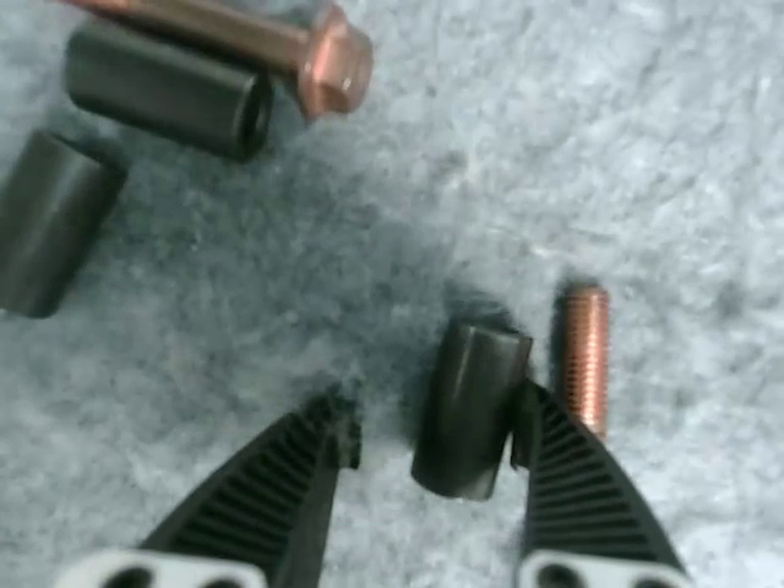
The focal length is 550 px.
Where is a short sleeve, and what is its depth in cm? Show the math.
Position in the image: (472, 410)
Endpoints: (446, 496), (492, 327)
Apparent size = √((492 − 446)² + (496 − 327)²) = 175 px
Real size ≈ 3.3 cm
Depth = focal length × real size / apparent size = 550 × 3.3 / 175 = 10.4 cm
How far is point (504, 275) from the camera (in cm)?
11.7
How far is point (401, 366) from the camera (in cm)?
11.8
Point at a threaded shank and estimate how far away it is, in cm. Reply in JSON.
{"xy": [586, 355], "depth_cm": 11.4}
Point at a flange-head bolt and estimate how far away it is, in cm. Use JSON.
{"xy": [331, 61], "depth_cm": 10.0}
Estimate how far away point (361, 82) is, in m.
0.109
